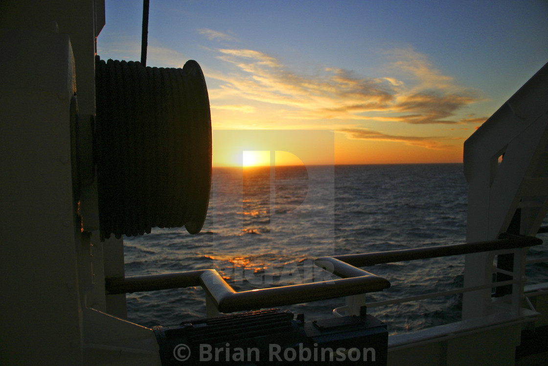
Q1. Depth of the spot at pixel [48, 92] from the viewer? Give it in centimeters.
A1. 181.2 centimeters

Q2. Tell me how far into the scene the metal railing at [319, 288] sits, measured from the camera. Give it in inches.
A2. 97.2 inches

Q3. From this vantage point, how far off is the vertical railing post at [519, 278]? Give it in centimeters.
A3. 421.4 centimeters

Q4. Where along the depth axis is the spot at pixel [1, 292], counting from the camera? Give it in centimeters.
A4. 180.8 centimeters

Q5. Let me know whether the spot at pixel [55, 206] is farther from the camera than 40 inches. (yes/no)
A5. Yes

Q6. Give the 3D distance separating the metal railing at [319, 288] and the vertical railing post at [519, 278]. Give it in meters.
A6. 2.553 meters

